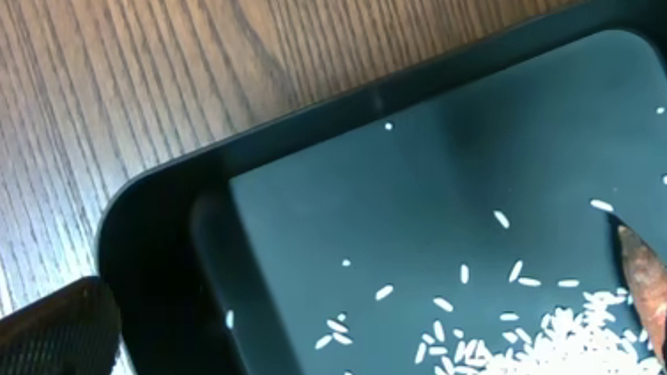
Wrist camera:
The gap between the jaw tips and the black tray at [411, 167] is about 9.5 cm.
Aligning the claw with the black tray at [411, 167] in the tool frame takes 0.6 cm to the right and 2.9 cm down.
